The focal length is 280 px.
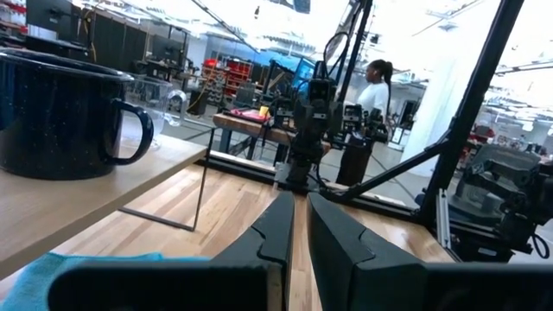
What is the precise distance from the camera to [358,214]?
0.718 meters

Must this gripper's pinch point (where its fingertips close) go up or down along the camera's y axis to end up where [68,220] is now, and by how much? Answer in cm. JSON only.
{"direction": "down", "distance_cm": 2.1}

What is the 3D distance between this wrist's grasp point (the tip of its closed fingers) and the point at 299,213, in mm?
543

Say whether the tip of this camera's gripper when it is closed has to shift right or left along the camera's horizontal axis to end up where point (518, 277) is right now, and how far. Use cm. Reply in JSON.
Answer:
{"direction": "right", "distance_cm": 2.1}

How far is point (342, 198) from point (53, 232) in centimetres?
67.6

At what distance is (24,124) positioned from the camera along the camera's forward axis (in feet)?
0.660

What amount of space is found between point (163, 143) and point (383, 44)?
4.774 metres

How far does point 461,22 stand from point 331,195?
449.2 cm

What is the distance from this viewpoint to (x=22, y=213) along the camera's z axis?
0.172 metres

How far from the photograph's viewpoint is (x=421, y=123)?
4.155 metres

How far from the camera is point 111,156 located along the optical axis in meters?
0.250

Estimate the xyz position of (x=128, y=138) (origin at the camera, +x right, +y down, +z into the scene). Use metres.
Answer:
(-0.165, -0.021, 0.306)

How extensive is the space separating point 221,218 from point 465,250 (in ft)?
2.079

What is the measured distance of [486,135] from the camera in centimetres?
405.5

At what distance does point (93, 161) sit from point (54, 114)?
4.8cm

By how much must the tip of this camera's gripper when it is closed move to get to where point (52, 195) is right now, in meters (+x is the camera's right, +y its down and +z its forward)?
(-0.172, 0.008, 0.089)

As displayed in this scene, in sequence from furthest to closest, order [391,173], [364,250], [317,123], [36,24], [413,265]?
[36,24], [391,173], [317,123], [364,250], [413,265]

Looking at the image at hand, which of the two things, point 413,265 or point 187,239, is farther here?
point 187,239

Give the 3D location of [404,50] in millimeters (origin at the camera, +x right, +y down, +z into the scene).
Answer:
(1990, -1691, 4378)

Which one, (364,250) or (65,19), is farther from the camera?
(65,19)

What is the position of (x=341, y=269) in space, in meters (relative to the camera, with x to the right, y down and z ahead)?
(0.015, 0.026, 0.066)

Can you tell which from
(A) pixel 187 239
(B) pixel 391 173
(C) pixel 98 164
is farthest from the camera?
(B) pixel 391 173

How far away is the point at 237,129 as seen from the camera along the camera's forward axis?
1.814 metres

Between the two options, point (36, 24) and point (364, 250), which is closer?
point (364, 250)

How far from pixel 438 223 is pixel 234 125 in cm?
137.5

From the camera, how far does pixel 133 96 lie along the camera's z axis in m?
0.295

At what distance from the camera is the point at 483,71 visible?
64.9cm
